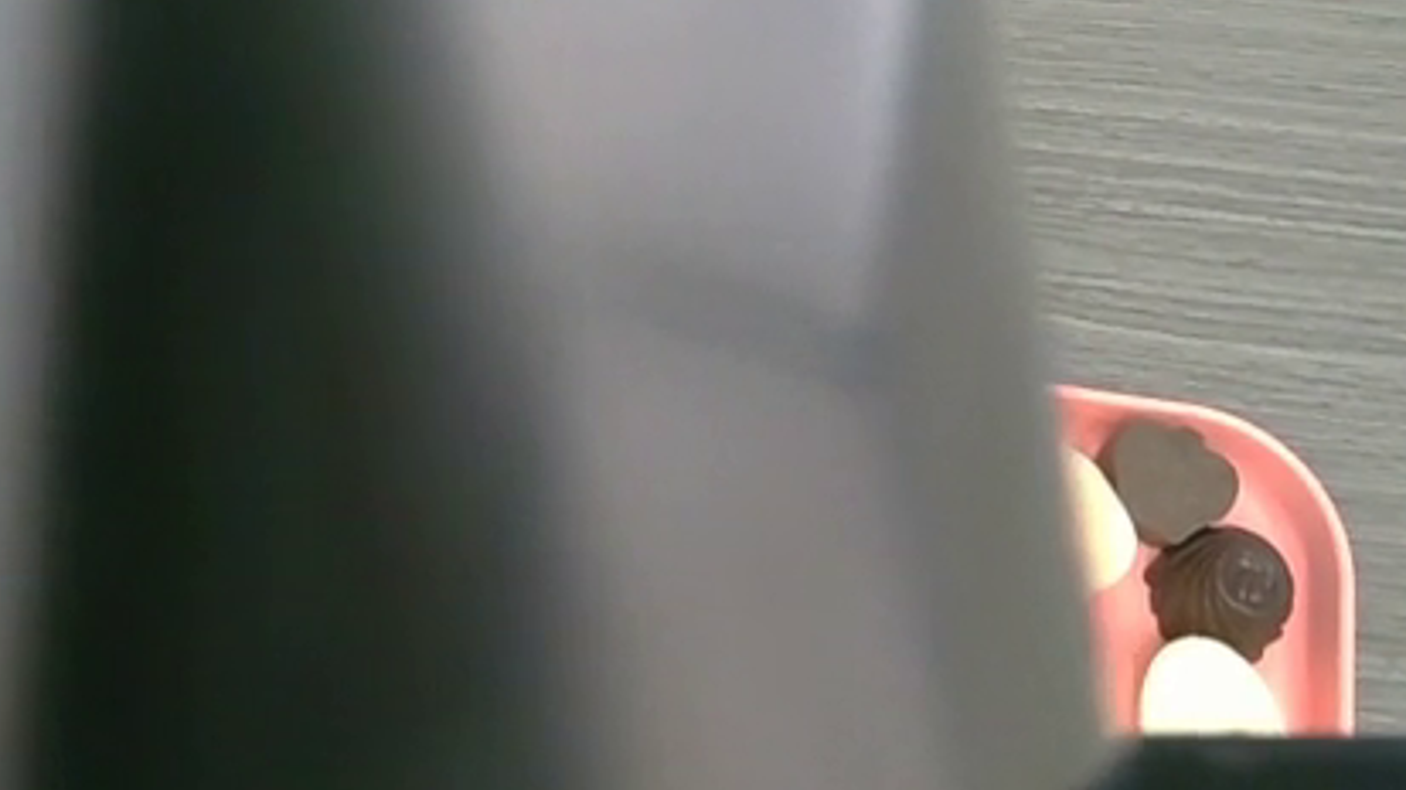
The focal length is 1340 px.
Query: Determine the physical width of the chocolate near (1220,587).
Result: 0.028 m.
Query: i need the depth for the pink tray near (1308,665)
Result: 0.268 m.
